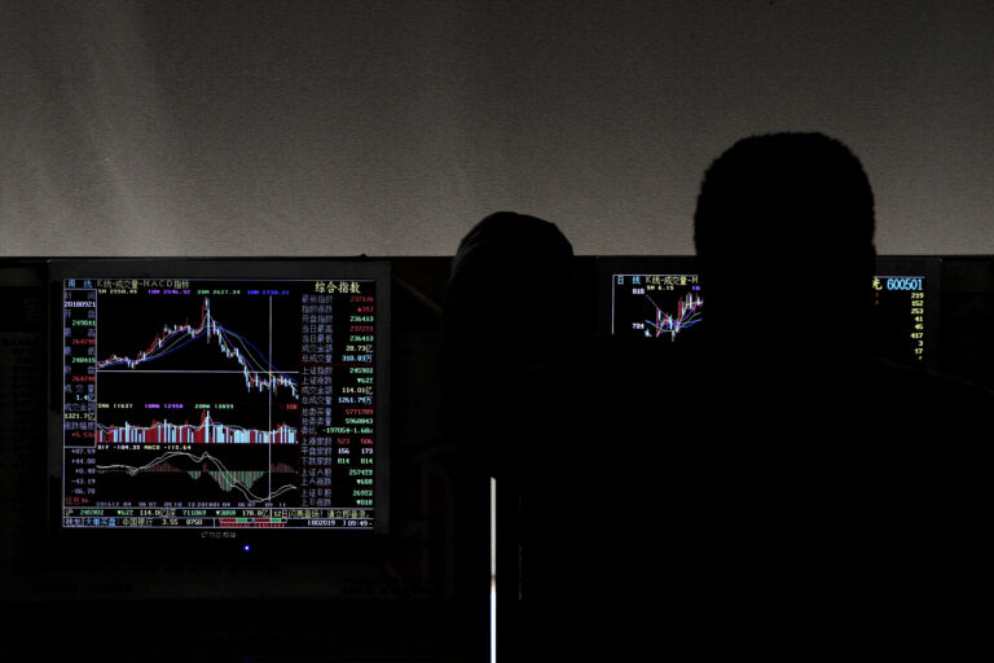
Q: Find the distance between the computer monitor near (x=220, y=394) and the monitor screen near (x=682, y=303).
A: Estimated: 57 centimeters.
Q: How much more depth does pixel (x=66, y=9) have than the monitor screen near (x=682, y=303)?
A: I'd say 48 centimeters.
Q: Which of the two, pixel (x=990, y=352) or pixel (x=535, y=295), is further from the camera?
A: Pixel (x=990, y=352), I'd say.
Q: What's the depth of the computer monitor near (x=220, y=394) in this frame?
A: Its depth is about 148 centimeters.
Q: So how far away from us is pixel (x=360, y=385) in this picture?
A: 148 centimeters, roughly.
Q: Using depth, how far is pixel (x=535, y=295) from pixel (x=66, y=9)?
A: roughly 118 centimeters
